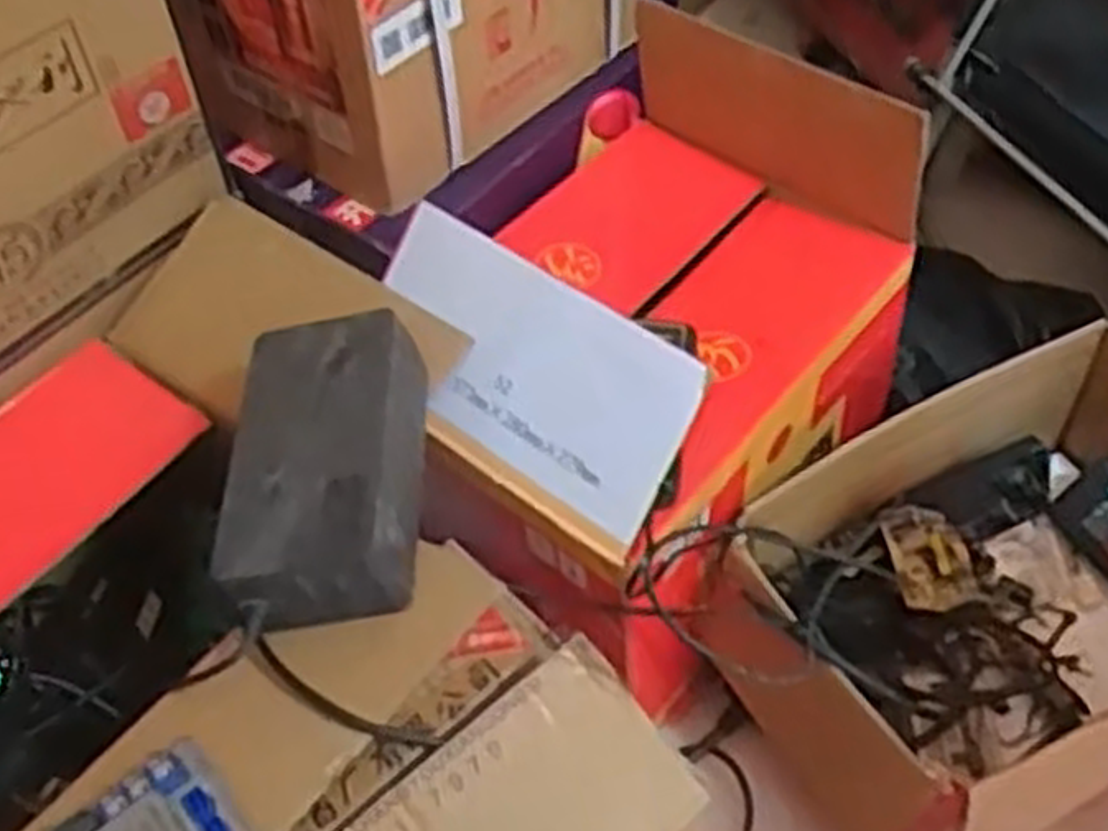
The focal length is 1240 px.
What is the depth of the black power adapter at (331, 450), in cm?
79.6
